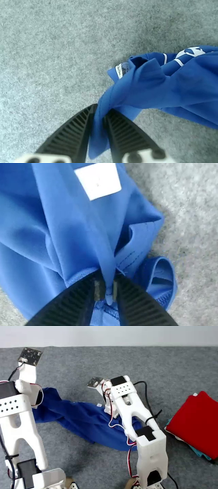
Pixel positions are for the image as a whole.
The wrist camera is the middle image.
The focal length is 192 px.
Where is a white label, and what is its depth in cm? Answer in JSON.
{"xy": [98, 178], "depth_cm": 11.8}
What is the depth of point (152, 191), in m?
0.127
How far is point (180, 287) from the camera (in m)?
0.164
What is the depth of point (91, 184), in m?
0.120
